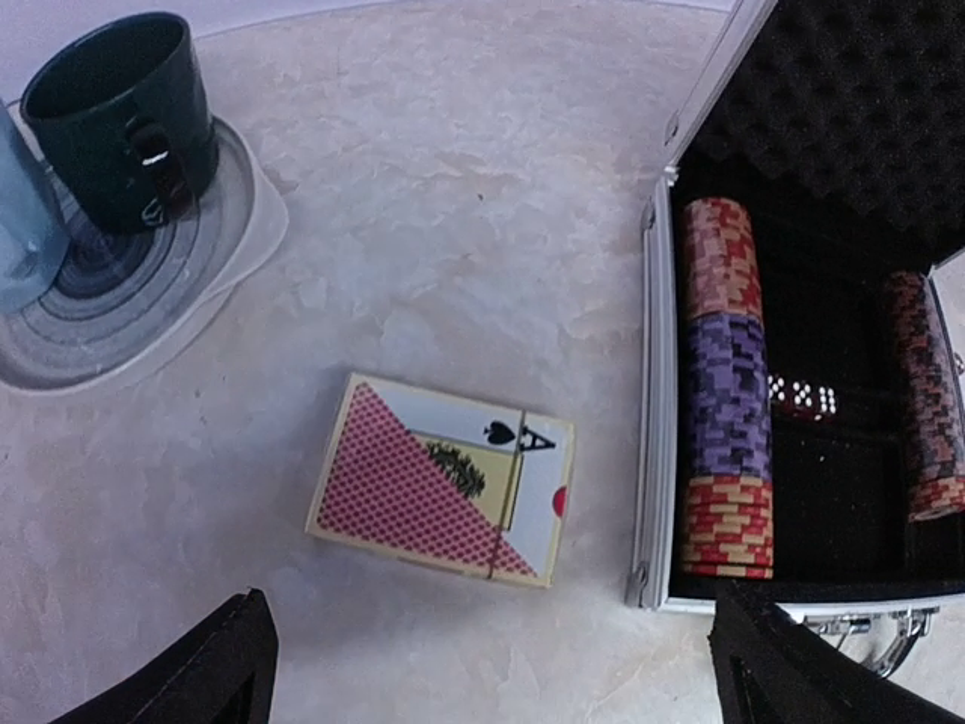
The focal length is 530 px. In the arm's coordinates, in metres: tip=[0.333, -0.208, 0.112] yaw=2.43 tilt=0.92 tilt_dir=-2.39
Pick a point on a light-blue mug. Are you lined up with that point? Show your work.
Light-blue mug: at (35, 240)
Spot straight below the gripper: (453, 617)
Gap right in the picture ≈ -0.200 m
Gap up in the picture ≈ 0.139 m
Picture right, in the arm's axes = (cos(yaw), sin(yaw)) = (cos(2.43), sin(2.43)) = (-0.757, 0.653)
Picture up, in the arm's axes = (-sin(yaw), cos(yaw)) = (-0.653, -0.757)
Move = gap right · picture right + gap up · picture up = -0.200 · (-0.757, 0.653) + 0.139 · (-0.653, -0.757) = (0.061, -0.236) m
New position = tip + move = (0.333, -0.208) + (0.061, -0.236) = (0.394, -0.444) m
Length of the move = √(0.061² + (-0.236)²) = 0.244 m
Lined up (within 0.02 m)? 0.244 ≥ 0.02, so no
